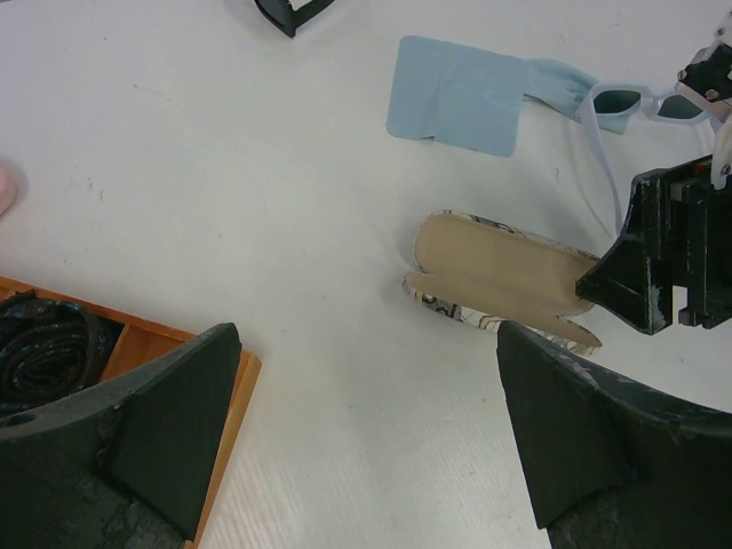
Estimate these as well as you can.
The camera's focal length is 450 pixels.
1. Of the wooden tray at (143, 342) and the light-blue cloth at (459, 94), which is nearer to your fingertips?
the wooden tray
